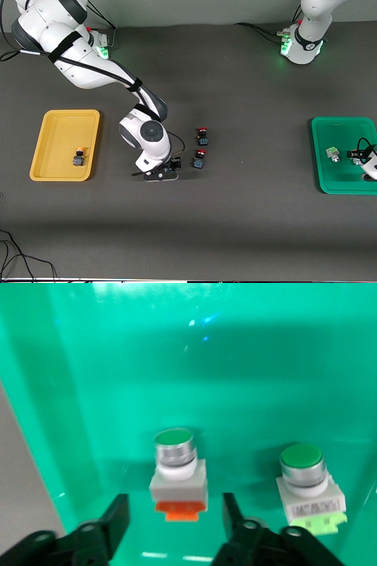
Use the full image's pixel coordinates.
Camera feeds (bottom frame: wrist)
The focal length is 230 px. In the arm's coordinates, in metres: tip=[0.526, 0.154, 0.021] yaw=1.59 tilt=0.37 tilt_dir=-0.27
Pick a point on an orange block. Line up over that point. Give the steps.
Orange block: pixel (178, 480)
Spot straight below the gripper: (176, 512)
Offset right in the image ≈ 0.001 m
Offset up in the image ≈ 0.026 m
Image right, in the arm's axes = (cos(yaw), sin(yaw)) = (cos(1.59), sin(1.59)) = (-0.019, 1.000)
Image up, in the arm's axes = (-sin(yaw), cos(yaw)) = (-1.000, -0.019)
Move = offset right × image right + offset up × image up = 0.001 × (-0.019, 1.000) + 0.026 × (-1.000, -0.019) = (-0.026, 0.001) m
Goal = tip + move = (0.526, 0.154) + (-0.026, 0.001) = (0.500, 0.155) m
Length of the move = √((-0.026)² + 0.001²) = 0.026 m
Lined up already (within 0.02 m)? 0.026 ≥ 0.02, so no
